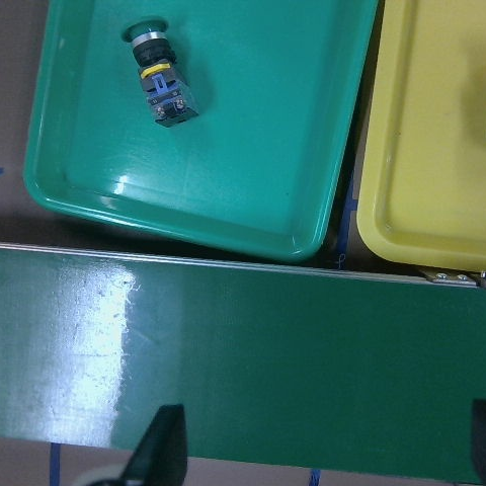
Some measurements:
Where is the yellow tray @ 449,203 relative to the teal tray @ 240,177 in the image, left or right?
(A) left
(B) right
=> B
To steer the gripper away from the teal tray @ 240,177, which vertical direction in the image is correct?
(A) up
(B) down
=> B
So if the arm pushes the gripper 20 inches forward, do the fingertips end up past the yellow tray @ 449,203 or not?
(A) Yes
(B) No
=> A
